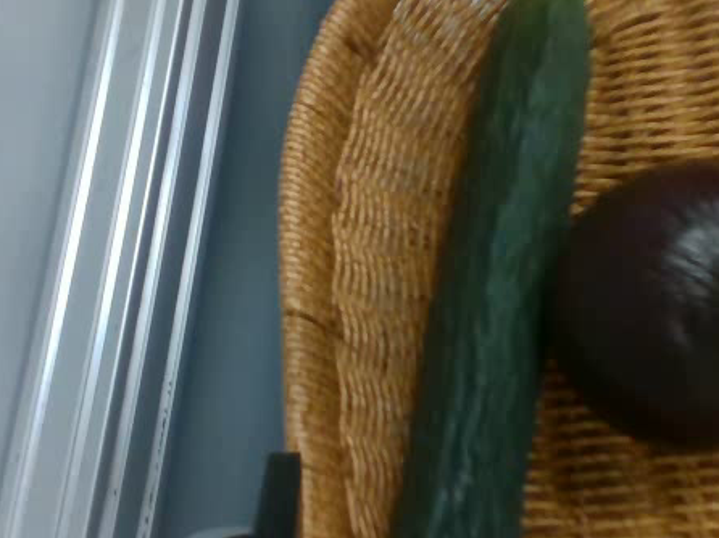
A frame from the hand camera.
From where the camera sits, does pixel (395, 234) lie nearer than the cucumber located at (497, 308)?
Answer:
no
Okay, how far behind pixel (484, 392) does pixel (163, 492) sit?
Answer:
~231 mm
what is distance between pixel (407, 429) and pixel (534, 250)
Answer:
~72 mm
Checking: how far is pixel (395, 234) from the cucumber located at (497, 308)?
Answer:
~67 mm
